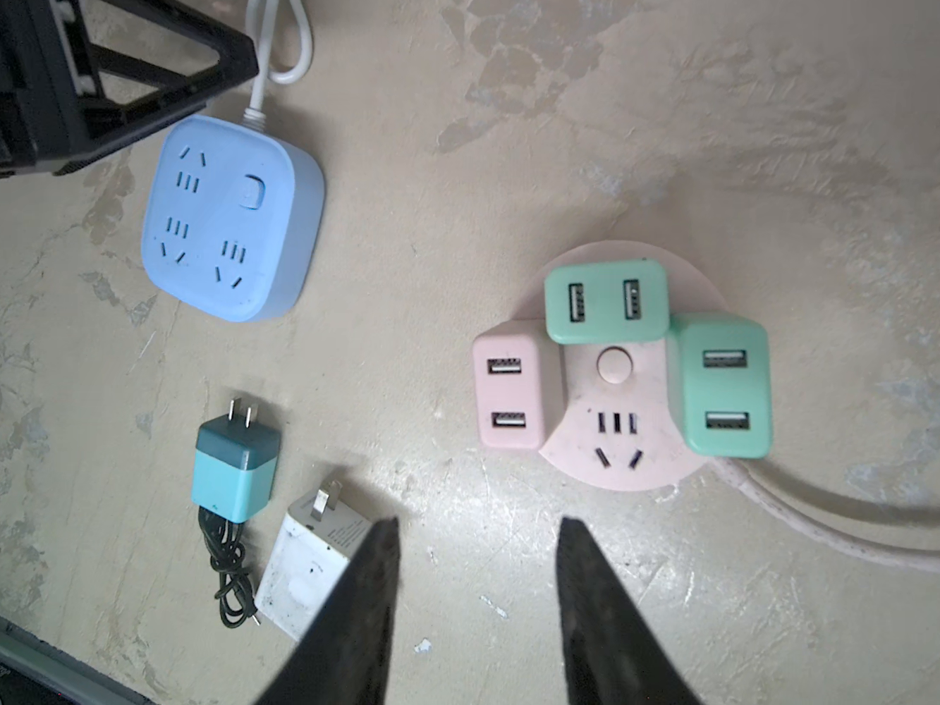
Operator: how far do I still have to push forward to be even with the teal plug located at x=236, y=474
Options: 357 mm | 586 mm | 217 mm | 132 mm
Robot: 132 mm
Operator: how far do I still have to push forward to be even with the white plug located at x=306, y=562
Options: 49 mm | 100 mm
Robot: 100 mm
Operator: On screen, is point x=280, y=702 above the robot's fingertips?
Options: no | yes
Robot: no
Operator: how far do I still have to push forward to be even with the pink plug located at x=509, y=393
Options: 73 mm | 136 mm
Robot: 73 mm
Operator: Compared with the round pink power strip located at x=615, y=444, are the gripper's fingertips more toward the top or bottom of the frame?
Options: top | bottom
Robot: bottom
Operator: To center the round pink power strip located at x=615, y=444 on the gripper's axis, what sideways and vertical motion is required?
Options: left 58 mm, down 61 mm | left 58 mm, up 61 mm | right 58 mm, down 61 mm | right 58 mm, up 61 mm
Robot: right 58 mm, down 61 mm
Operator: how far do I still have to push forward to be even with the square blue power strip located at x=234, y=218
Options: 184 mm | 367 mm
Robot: 184 mm
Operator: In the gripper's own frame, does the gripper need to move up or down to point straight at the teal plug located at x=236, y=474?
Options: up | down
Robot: down
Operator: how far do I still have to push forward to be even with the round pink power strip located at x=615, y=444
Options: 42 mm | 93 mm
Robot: 93 mm
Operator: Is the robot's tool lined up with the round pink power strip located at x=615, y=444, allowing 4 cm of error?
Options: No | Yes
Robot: No
